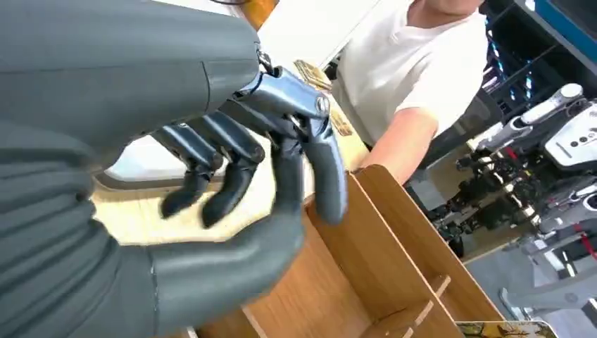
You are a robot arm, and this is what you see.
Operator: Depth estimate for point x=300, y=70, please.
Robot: ~2.1 feet.
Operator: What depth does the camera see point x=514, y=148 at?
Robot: ~6.2 feet.
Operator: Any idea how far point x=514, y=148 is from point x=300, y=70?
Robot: ~6.0 feet.
